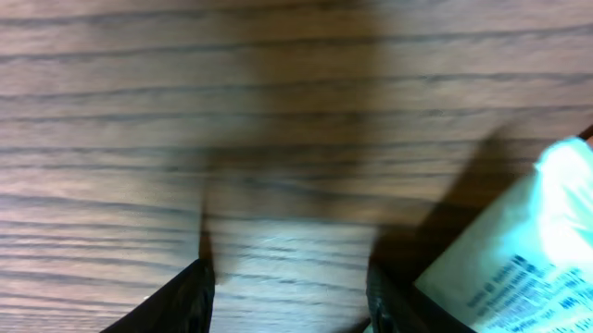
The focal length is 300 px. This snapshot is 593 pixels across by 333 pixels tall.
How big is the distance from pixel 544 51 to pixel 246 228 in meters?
0.088

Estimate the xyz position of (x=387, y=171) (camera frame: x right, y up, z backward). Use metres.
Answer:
(0.026, -0.002, -0.082)

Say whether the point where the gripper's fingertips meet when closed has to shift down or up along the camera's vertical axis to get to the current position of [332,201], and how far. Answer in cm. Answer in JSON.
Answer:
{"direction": "up", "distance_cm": 2.5}

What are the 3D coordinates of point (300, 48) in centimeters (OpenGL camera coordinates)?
(0.2, 2.7, -7.0)

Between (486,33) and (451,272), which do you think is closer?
(486,33)

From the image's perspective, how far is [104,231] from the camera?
92 millimetres

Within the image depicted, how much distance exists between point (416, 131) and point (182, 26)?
6.2cm

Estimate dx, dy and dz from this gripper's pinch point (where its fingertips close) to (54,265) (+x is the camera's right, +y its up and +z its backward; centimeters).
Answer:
(-7.8, 0.2, -0.3)

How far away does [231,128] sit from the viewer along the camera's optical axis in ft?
0.255

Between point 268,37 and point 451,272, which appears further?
point 451,272

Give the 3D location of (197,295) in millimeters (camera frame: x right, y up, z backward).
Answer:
(-25, -34, -78)

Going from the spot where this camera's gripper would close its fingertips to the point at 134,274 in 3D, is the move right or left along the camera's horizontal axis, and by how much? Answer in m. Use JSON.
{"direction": "left", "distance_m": 0.052}

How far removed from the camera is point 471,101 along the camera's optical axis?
74mm

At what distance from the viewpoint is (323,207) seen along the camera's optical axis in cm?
8.7

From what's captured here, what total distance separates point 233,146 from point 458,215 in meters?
0.067

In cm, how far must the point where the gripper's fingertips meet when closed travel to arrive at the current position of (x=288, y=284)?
0.6

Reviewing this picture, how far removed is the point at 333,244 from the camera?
3.62 inches

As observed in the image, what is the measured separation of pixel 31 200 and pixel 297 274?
83 millimetres

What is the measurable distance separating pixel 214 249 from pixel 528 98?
9.5 centimetres

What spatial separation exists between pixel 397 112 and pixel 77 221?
0.320ft

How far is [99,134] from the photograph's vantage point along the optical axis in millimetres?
79

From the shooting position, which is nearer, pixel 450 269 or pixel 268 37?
pixel 268 37

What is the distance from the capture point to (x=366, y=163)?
0.081 m

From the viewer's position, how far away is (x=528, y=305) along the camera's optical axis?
82mm

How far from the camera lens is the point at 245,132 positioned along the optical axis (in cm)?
7.8
